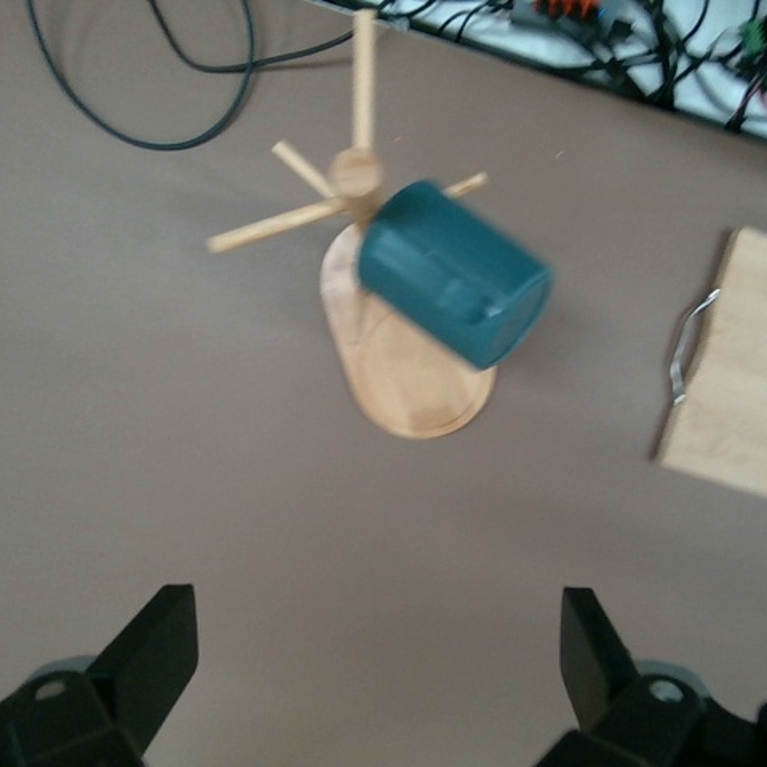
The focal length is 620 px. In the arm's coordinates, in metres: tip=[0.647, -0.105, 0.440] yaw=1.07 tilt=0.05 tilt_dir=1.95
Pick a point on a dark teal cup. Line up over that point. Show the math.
Dark teal cup: pixel (435, 259)
Where the gripper would land: (392, 433)
Gap right in the picture ~ 0.028 m
Gap up in the picture ~ 0.124 m
Picture right, in the arm's axes = (cos(yaw), sin(yaw)) = (cos(1.07), sin(1.07)) = (0.480, 0.877)
Picture up, in the arm's axes = (-sin(yaw), cos(yaw)) = (-0.877, 0.480)
Move = gap right * picture right + gap up * picture up = 0.028 * (0.480, 0.877) + 0.124 * (-0.877, 0.480) = (-0.095, 0.084) m
Goal = tip + move = (0.647, -0.105) + (-0.095, 0.084) = (0.552, -0.021) m
Length of the move = sqrt((-0.095)**2 + 0.084**2) = 0.127 m
Lined up to begin with (within 0.02 m)? 0.127 >= 0.02, so no
